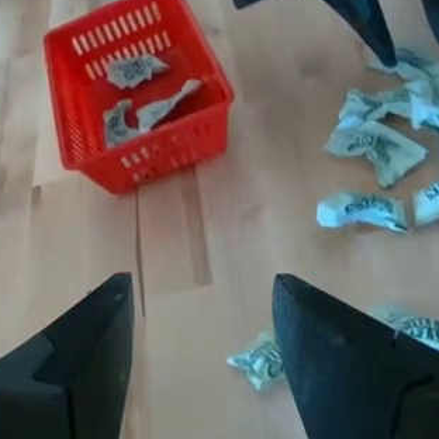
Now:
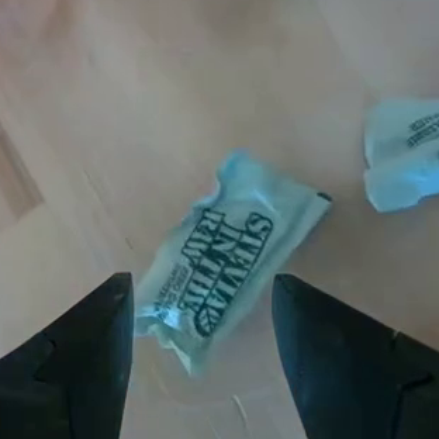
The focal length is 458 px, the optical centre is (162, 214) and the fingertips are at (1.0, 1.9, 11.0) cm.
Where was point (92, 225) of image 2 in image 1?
[231, 304]
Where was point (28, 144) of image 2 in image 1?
[216, 257]
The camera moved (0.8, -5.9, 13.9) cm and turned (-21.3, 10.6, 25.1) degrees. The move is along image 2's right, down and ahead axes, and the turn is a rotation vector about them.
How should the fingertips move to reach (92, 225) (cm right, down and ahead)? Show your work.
Same point in image 1: (231, 304)
Lens distortion: small
With the camera's turn undone = (231, 304) rotated by (21.3, -10.6, -25.1) degrees = (142, 117)
Disparity in y = 117 - 225 = -108 px
Pixels from centre = 117 - 214 = -97 px
Depth = (focal length · move down - pixels from centre · move ahead) / disparity = (458 · (-5.9) - (-97) · 13.9) / (-108) = (-2702.2 - (-1348.3)) / (-108) = -1353.9 / (-108) = 12.5 cm
Right of the camera = (x - centre x) · depth / focal length = (92 - 162) · 12.5 / 458 = -1.9 cm
Down from the camera = (y - centre y) · depth / focal length = (225 - 214) · 12.5 / 458 = 0.3 cm
From the fingertips = (right, down, depth) - fingertips = (-1.9, 0.3, 12.5) - (1.0, 1.9, 11.0) = (-2.9, -1.6, 1.5) cm
Between the fingers? no
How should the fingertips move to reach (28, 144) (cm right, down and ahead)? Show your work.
Same point in image 1: (216, 257)
Lens distortion: small
With the camera's turn undone = (216, 257) rotated by (21.3, -10.6, -25.1) degrees = (109, 79)
Disparity in x = 109 - 28 = 81 px
Pixels from centre = 109 - 162 = -53 px
Depth = (focal length · move right - pixels from centre · move ahead) / disparity = (458 · 0.8 - (-53) · 13.9) / 81 = (366.4 - (-736.7)) / 81 = 1103.1 / 81 = 13.6 cm
Right of the camera = (x - centre x) · depth / focal length = (28 - 162) · 13.6 / 458 = -4.0 cm
Down from the camera = (y - centre y) · depth / focal length = (144 - 214) · 13.6 / 458 = -2.1 cm
From the fingertips = (right, down, depth) - fingertips = (-4.0, -2.1, 13.6) - (1.0, 1.9, 11.0) = (-5.0, -4.0, 2.6) cm
Between the fingers? no
